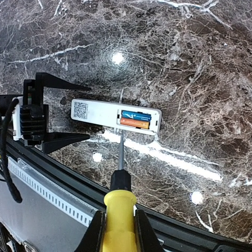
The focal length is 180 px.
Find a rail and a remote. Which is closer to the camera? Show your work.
Rail: pixel (51, 173), depth ≈ 37.8 cm
Remote: pixel (108, 113), depth ≈ 26.8 cm
Compare the depths: 26.8 < 37.8
Answer: remote
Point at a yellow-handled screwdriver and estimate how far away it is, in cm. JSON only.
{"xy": [120, 202], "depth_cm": 8.8}
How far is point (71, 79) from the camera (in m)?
0.314
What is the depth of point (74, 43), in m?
0.300
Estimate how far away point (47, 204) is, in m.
0.405
